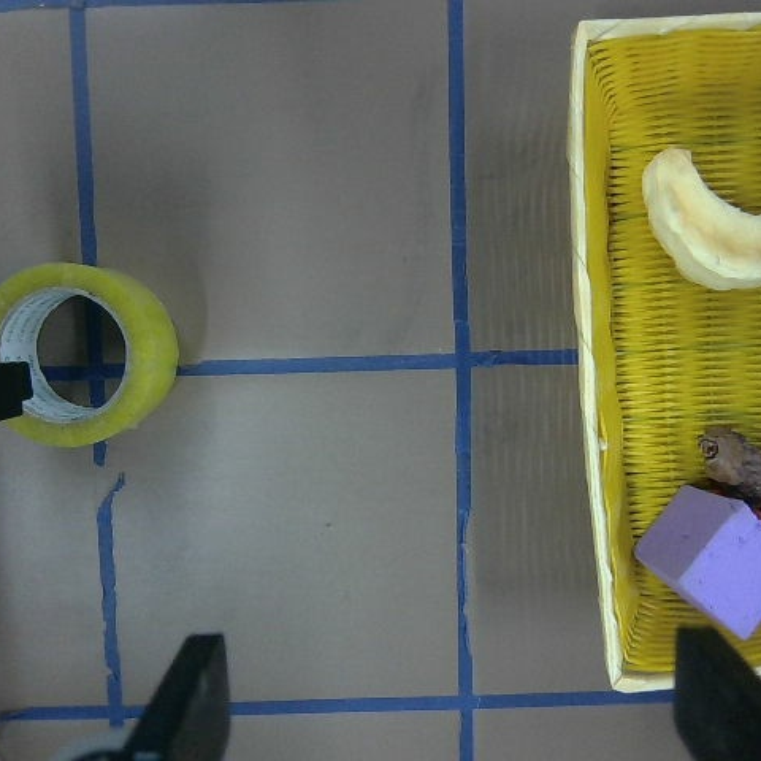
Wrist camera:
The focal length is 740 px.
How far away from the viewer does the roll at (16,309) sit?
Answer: Maybe 43.5 cm.
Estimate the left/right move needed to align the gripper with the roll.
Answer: That's 23.6 cm to the left.
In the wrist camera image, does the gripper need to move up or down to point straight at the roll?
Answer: Shift up.
